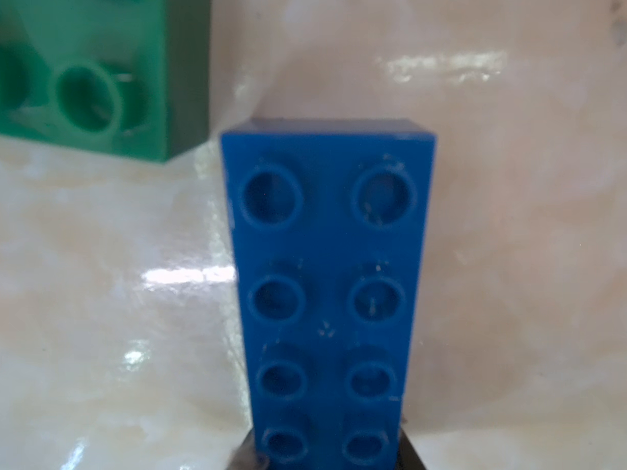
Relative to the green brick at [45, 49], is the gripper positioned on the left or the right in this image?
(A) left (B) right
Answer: B
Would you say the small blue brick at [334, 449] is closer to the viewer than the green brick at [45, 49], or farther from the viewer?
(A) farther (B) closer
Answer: A
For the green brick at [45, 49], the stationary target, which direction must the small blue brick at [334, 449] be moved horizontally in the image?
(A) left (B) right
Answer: A
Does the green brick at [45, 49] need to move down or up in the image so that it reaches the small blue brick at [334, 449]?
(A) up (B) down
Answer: B
